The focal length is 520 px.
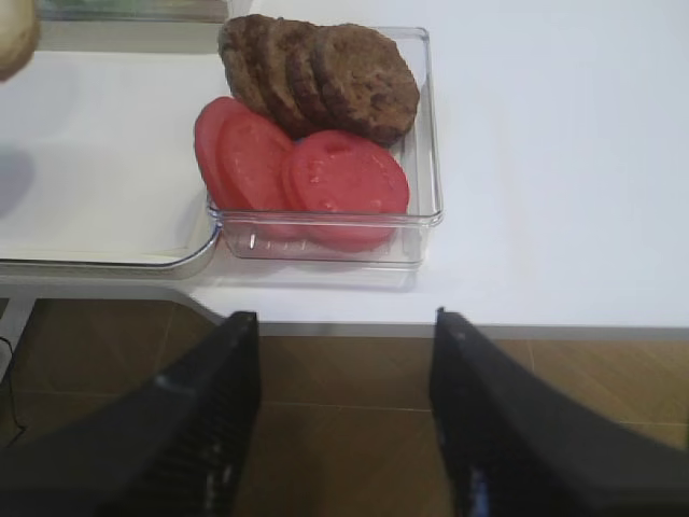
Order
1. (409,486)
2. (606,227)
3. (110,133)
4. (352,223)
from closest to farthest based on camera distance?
(352,223) < (606,227) < (110,133) < (409,486)

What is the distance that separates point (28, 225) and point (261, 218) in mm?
172

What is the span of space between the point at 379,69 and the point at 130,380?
0.969m

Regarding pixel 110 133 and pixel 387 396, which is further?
pixel 387 396

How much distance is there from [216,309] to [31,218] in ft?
0.494

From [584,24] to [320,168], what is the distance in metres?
0.301

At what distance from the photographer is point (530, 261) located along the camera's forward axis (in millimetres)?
318

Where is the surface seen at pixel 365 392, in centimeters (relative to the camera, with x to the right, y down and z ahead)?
(3.6, 30.4, 106.4)

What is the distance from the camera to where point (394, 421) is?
102.7 centimetres

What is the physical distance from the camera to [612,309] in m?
0.299

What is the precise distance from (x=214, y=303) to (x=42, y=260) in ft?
0.327

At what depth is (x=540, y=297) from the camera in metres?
0.303

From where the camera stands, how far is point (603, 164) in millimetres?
364

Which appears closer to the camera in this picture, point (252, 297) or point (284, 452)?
point (252, 297)

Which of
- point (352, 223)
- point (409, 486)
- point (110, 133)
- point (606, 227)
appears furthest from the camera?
point (409, 486)

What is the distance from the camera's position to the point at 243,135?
319 mm

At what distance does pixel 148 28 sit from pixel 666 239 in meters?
0.424

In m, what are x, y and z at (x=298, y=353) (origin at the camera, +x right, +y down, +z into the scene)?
(-0.104, 0.238, 1.123)

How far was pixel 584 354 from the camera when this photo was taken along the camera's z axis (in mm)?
1093

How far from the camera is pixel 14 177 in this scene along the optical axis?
36.7cm

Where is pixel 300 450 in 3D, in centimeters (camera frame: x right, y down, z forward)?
(-8.9, 39.7, 100.6)

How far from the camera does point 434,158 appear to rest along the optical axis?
12.96 inches
